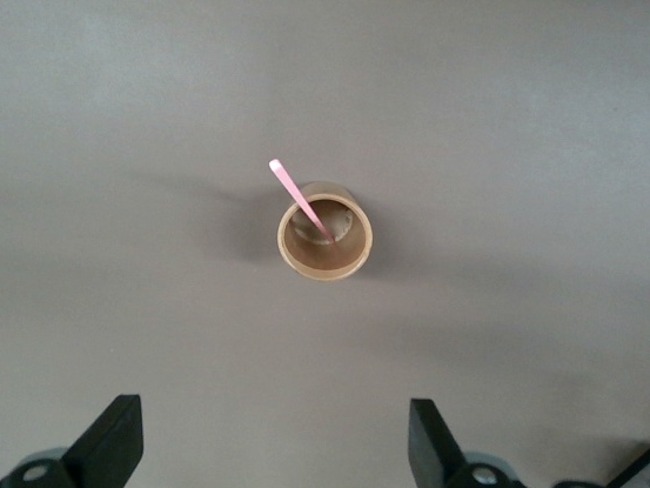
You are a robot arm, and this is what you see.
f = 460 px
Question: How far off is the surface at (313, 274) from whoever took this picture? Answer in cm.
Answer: Close to 41.7 cm.

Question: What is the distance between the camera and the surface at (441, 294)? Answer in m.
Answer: It's about 0.551 m away.

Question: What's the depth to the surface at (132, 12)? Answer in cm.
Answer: Roughly 47.3 cm.

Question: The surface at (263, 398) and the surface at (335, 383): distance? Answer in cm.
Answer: Roughly 9.4 cm in a straight line.

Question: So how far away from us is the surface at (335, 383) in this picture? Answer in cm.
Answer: The depth is 57.6 cm.

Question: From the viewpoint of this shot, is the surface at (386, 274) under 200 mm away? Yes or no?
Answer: no

